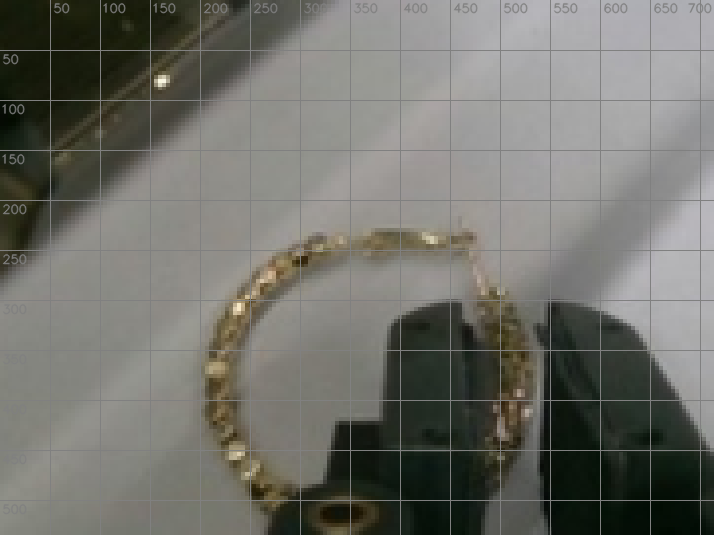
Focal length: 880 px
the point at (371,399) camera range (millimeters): 118
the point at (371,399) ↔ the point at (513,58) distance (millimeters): 64
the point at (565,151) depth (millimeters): 136
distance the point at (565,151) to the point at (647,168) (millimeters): 13
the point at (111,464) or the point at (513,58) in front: point at (111,464)
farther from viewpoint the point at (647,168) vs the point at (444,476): point at (647,168)
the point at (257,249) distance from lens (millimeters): 131
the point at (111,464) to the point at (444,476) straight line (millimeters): 61
